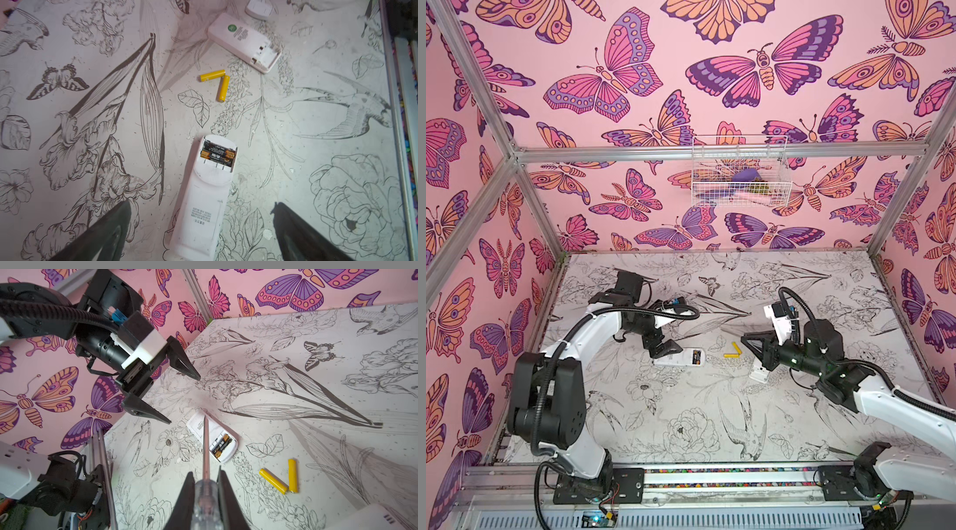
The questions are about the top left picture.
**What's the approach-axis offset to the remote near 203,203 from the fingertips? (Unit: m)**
roughly 0.067 meters

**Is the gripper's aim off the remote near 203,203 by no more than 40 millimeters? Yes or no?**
no

